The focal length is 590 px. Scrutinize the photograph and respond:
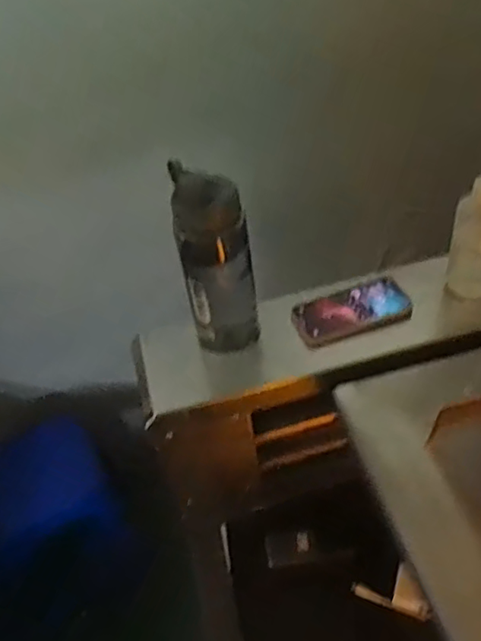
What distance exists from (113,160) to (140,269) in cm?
29.8

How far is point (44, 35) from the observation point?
1.239m

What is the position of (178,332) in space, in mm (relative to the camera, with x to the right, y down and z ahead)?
(-88, 17, 848)

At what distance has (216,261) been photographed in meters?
0.717

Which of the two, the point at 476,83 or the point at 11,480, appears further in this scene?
the point at 11,480

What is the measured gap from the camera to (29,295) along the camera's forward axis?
5.041ft

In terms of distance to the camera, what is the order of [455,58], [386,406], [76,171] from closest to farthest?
[386,406], [455,58], [76,171]

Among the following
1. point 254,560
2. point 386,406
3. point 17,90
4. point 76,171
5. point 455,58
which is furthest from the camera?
point 76,171

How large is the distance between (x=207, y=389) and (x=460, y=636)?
17.19 inches

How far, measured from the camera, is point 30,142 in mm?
1367

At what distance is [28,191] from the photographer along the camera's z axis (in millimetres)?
1426

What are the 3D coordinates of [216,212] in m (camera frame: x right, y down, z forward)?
(-0.027, -0.125, 0.694)

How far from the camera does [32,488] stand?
1.556 m

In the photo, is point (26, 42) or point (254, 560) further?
point (26, 42)

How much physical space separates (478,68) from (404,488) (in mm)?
903

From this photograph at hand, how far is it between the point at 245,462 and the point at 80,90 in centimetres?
95.5

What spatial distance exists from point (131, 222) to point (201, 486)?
91.6cm

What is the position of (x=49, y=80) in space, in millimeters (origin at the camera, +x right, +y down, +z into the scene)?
(-408, -512, 1308)

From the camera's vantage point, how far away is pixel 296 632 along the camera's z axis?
824 mm

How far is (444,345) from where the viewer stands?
0.782 meters

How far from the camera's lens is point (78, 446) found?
5.098 feet

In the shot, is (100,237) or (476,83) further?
(100,237)

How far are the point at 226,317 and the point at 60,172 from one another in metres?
0.858
